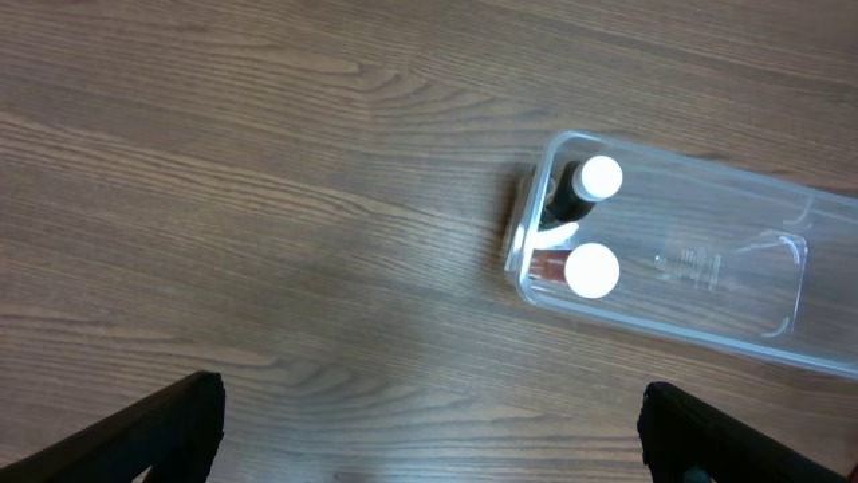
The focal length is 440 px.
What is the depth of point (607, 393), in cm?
41.2
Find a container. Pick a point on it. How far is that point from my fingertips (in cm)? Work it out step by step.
Where the fingertips would meet: pixel (426, 396), depth: about 9.5 cm
Container: pixel (731, 240), depth: about 42.7 cm
Forward = object depth - fingertip depth = 42.7 - 9.5 = 33.2 cm
Right of the fingertips: about 29.8 cm
Down from the fingertips: about -3.5 cm
Distance = sqrt(forward^2 + right^2 + down^2) = sqrt(33.2^2 + 29.8^2 + (-3.5)^2) = 44.7 cm
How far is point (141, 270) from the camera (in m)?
0.39
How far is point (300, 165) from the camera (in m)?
0.40
